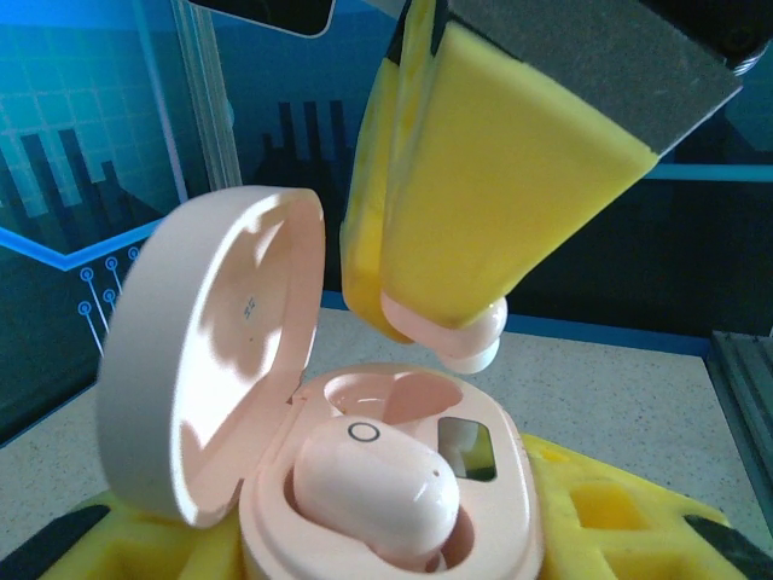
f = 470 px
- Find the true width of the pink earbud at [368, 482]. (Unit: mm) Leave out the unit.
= 15
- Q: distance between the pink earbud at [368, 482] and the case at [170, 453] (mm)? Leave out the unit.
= 24
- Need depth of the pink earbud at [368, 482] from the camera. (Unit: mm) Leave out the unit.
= 59
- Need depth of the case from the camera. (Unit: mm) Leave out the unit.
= 51
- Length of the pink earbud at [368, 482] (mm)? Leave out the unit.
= 22
